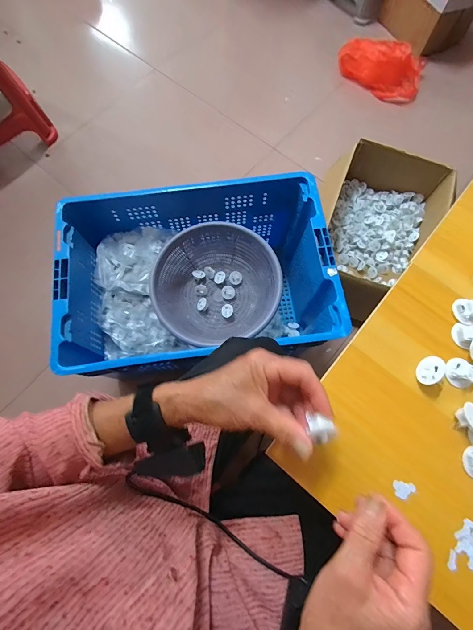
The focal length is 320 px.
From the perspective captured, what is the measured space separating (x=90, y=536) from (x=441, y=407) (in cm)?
38.5

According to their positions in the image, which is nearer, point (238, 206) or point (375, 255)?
point (238, 206)

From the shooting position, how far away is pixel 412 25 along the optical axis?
1257mm

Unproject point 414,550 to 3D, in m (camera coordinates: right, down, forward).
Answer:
(0.132, 0.175, 0.237)

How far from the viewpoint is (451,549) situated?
1.027 ft

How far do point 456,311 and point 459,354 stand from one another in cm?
5.3

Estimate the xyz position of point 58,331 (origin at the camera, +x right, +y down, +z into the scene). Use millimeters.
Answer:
(-351, 33, 629)

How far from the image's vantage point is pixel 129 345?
772mm

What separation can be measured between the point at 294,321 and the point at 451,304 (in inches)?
21.80

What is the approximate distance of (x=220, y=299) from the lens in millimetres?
811

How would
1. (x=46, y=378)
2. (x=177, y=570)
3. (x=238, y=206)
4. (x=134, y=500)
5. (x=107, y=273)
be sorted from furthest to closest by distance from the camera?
(x=46, y=378) > (x=238, y=206) > (x=107, y=273) > (x=134, y=500) > (x=177, y=570)

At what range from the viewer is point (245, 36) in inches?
57.11

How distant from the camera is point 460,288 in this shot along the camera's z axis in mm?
396

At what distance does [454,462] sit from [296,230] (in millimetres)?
613

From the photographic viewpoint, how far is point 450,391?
361 millimetres

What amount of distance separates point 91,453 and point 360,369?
0.296 metres

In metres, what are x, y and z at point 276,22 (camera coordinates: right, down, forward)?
(0.178, -1.294, 1.407)

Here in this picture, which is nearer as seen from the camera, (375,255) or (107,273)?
(107,273)

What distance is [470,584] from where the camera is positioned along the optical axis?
1.002ft

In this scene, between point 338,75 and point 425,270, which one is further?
point 338,75

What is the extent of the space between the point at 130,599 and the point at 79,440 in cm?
14.5

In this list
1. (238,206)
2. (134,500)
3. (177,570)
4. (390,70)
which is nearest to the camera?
(177,570)

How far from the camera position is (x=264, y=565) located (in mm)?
404
